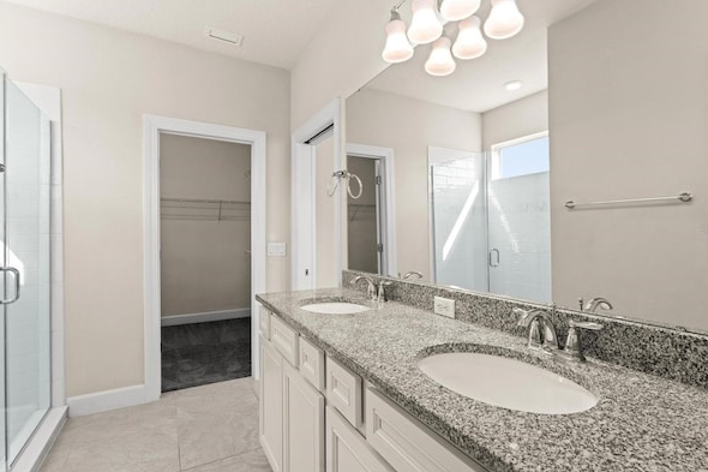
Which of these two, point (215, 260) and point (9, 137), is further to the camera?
point (215, 260)

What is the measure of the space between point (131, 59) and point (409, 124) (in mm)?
2209

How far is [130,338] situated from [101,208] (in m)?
0.94

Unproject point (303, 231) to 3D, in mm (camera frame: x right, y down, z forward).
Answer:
(-426, -42, 2977)

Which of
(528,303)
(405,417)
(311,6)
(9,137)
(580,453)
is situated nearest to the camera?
(580,453)

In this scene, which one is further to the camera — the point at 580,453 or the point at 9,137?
the point at 9,137

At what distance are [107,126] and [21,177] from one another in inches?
27.3

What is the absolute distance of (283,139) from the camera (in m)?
3.14

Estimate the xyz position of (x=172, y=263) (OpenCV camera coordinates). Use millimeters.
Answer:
(-2368, 357, 4666)

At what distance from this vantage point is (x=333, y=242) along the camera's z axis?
2619 mm

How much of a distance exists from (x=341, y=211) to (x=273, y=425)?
1.25 m

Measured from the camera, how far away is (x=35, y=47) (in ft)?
7.60

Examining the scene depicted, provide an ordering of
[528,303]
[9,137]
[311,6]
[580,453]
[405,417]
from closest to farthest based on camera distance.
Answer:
[580,453], [405,417], [528,303], [9,137], [311,6]

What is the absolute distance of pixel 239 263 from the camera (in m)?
5.07

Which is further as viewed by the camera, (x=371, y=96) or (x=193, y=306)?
(x=193, y=306)

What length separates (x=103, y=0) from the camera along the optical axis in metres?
2.24

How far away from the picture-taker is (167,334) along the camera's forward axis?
4238mm

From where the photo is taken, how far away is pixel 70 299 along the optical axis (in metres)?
2.41

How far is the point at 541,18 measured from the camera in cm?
110

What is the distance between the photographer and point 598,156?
3.14 feet

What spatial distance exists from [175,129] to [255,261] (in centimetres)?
119

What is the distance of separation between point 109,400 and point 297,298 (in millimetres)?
1727

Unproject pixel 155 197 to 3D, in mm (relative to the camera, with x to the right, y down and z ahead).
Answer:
(-1467, -286, 2639)
